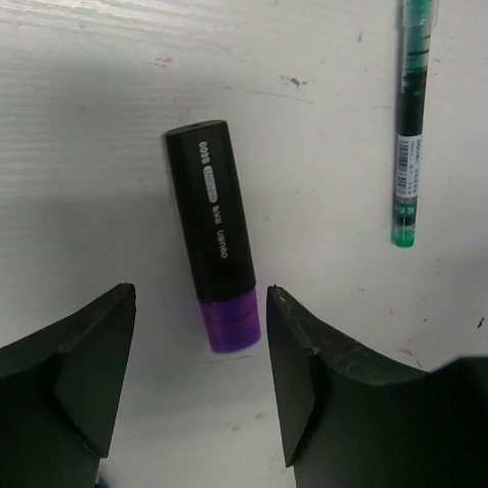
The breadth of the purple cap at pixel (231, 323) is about 0.024 metres.
